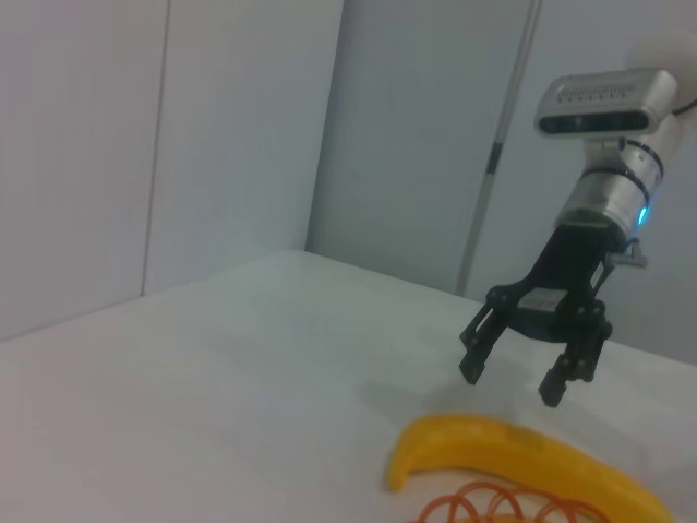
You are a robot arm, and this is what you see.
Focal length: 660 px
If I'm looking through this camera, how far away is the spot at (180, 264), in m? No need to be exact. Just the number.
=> 0.69
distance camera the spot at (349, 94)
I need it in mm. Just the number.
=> 875
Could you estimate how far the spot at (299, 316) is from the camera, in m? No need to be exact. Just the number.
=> 0.68
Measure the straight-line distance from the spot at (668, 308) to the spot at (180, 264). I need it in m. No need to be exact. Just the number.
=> 0.56
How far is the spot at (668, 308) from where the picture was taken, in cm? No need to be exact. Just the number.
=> 79
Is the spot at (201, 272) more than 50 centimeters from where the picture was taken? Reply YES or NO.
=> YES
